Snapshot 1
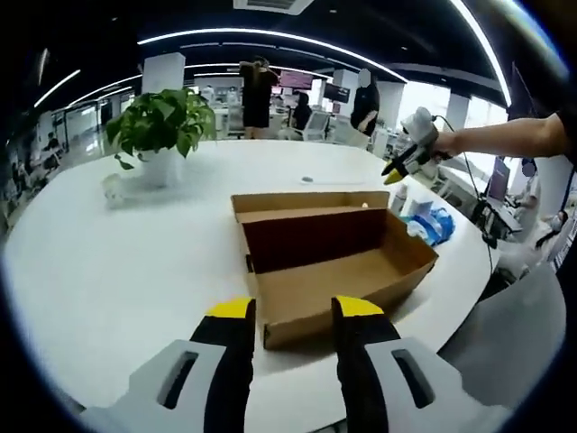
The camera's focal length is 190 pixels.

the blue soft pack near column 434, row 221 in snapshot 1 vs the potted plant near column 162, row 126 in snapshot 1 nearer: The potted plant.
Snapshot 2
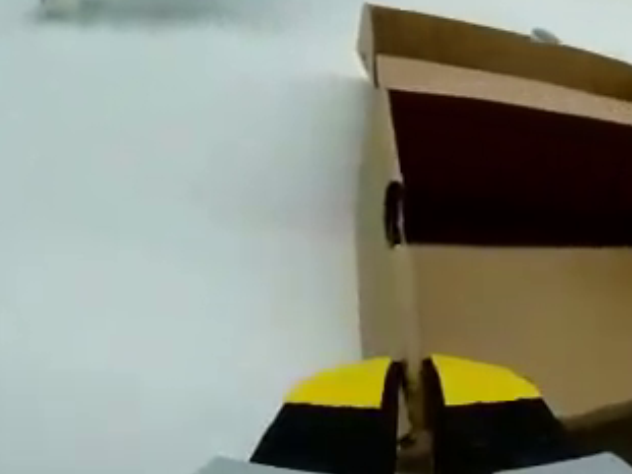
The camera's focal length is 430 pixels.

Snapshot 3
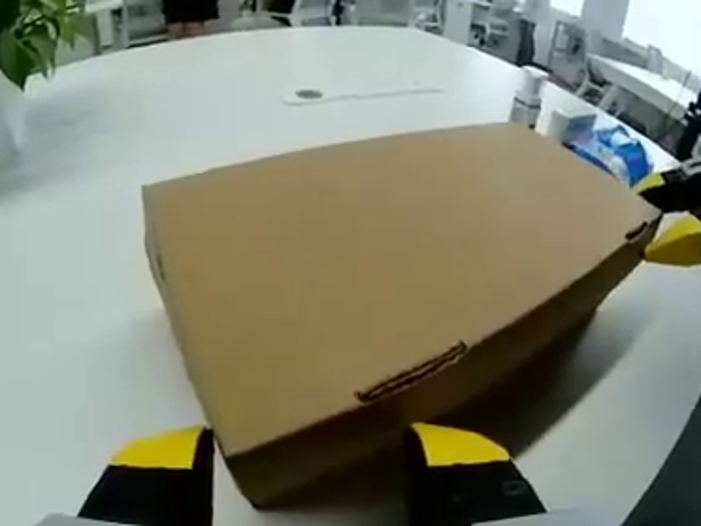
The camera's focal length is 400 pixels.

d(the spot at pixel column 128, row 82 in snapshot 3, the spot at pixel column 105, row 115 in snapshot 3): 0.173 m.
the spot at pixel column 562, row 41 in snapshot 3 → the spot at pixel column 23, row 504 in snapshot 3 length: 5.445 m.
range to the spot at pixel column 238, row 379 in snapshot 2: 0.200 m.
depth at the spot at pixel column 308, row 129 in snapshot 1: 2.621 m.
